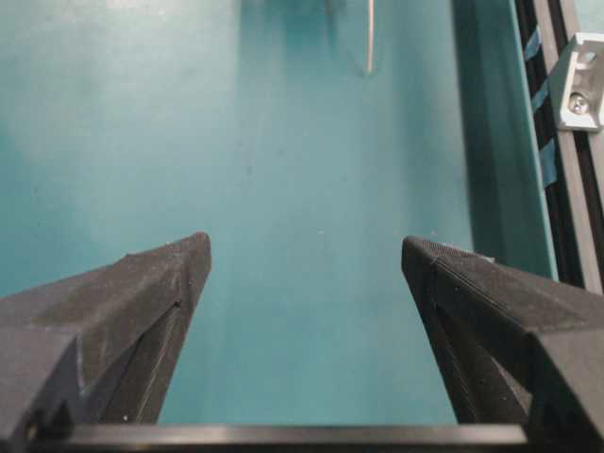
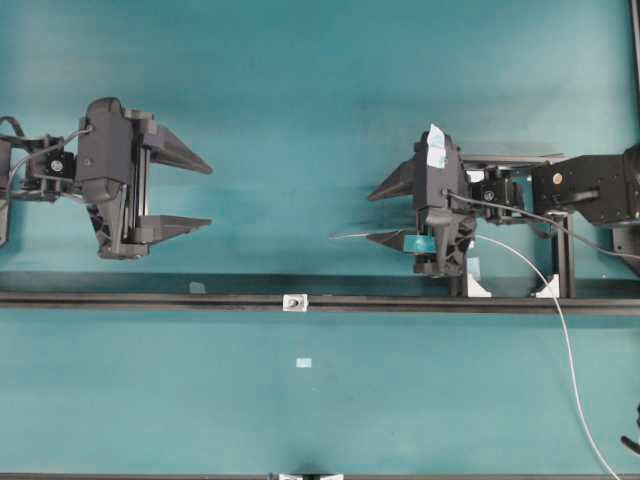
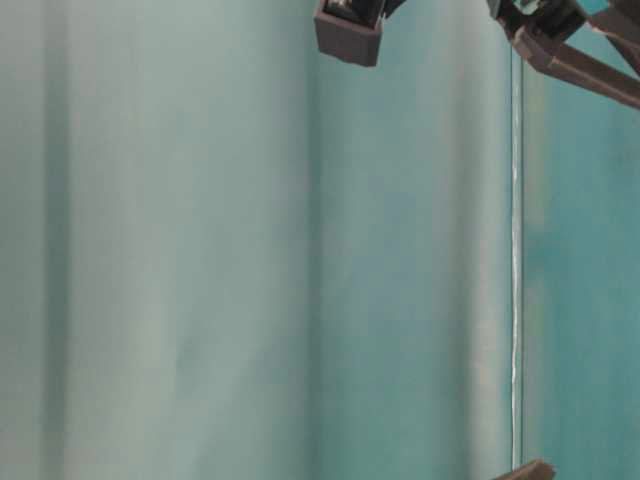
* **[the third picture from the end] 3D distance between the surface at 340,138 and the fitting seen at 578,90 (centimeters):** 10.4
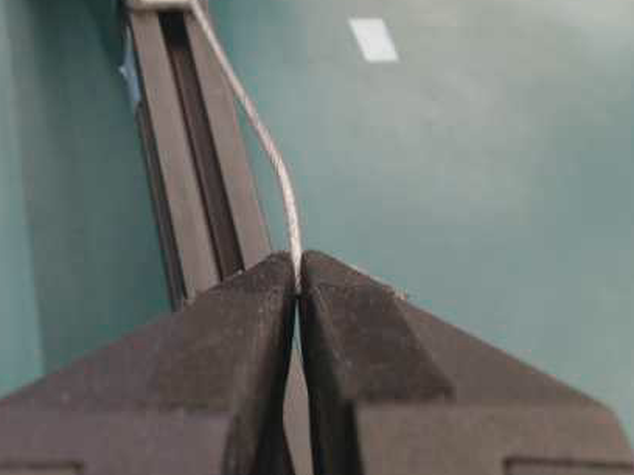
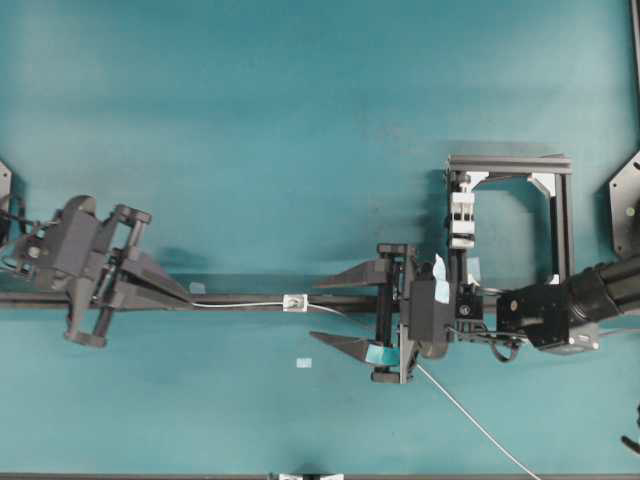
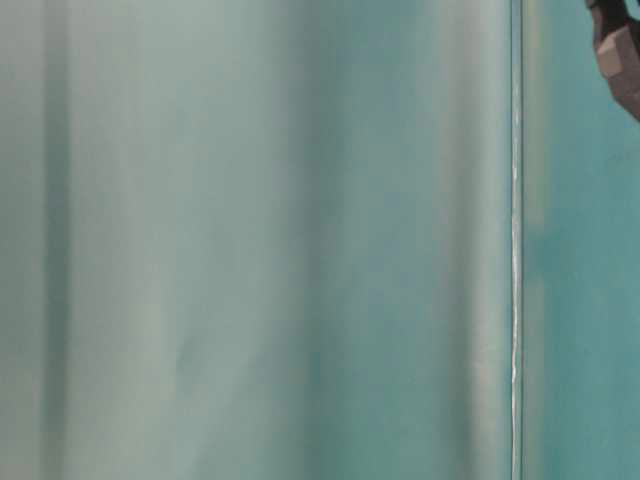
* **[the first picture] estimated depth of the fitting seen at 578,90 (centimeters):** 25.0
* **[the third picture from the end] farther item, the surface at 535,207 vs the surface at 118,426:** surface at 535,207
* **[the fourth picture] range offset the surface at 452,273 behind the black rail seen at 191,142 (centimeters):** 4.0
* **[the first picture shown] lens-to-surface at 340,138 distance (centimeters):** 28.5
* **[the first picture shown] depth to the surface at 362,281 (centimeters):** 25.5
